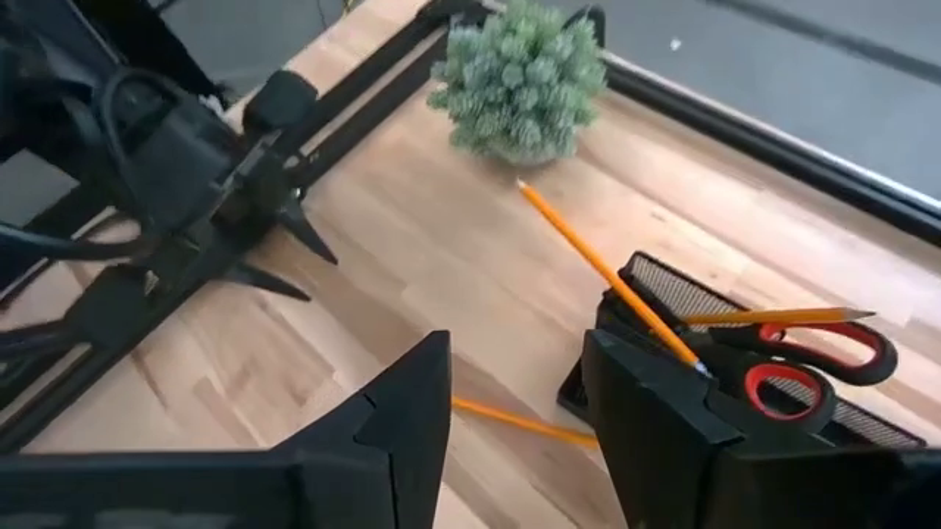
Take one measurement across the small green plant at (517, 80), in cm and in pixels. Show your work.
Real size ≈ 13.6 cm
Endpoints: (443, 58), (593, 103)
Apparent size = √((593 - 443)² + (103 - 58)²) = 157 px
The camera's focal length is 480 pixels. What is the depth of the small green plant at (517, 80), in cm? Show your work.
Distance = focal length · real size / apparent size = 480 · 13.6 / 157 = 41.6 cm
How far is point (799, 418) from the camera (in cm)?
23.4
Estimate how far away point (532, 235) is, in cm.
45.3
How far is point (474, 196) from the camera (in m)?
0.48
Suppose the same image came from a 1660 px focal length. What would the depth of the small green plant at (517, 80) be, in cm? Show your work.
Distance = focal length · real size / apparent size = 1660 · 13.6 / 157 = 143.8 cm
